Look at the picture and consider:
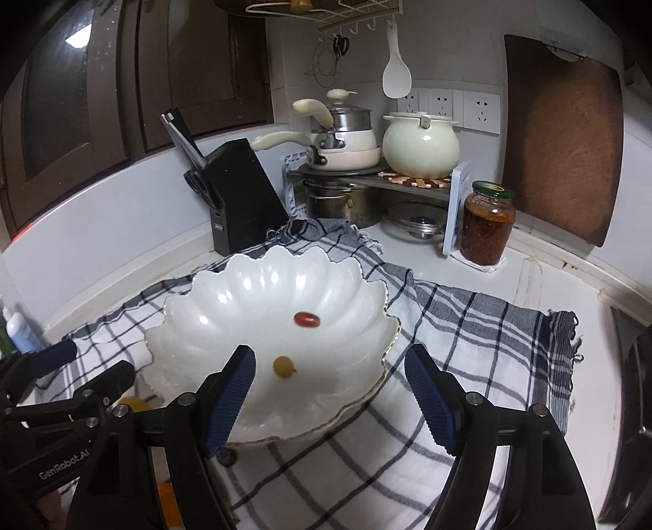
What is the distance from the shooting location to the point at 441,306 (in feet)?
1.082

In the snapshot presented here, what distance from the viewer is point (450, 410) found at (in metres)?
0.067

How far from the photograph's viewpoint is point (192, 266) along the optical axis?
489mm

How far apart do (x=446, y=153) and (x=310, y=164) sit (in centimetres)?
29.8

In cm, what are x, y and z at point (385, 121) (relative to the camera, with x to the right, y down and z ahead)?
(14.2, -40.8, 54.2)

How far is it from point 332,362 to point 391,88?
516mm

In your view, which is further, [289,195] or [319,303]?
[289,195]

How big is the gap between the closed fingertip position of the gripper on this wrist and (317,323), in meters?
0.187

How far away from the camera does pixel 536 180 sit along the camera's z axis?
347 millimetres

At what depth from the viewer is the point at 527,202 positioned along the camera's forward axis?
1.256 feet

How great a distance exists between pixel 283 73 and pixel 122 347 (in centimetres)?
71.4

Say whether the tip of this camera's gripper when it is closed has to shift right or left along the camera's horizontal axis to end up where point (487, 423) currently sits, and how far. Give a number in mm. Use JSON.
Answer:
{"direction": "right", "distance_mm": 49}

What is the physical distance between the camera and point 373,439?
203 millimetres

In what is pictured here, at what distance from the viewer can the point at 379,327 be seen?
260 millimetres

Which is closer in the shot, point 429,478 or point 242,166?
point 429,478

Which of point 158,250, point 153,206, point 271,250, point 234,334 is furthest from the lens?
point 158,250

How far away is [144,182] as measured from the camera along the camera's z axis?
0.380 m

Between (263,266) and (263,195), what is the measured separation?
19.5cm

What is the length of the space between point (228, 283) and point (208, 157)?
25.2cm

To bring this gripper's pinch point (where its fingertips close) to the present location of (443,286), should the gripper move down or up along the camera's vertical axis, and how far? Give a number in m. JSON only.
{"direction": "up", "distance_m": 0.027}

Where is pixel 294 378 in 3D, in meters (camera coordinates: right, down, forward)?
(-0.039, 0.109, 0.261)

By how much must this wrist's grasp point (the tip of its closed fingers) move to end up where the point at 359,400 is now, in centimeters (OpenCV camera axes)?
(2.2, 5.5, 4.6)

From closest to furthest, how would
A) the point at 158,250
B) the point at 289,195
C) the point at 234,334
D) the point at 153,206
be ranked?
1. the point at 234,334
2. the point at 153,206
3. the point at 158,250
4. the point at 289,195

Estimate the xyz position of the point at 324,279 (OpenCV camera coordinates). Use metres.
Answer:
(-0.008, -0.001, 0.351)

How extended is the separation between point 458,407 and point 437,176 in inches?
18.20

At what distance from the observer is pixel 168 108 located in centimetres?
38.3

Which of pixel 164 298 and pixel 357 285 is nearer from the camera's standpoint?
pixel 357 285
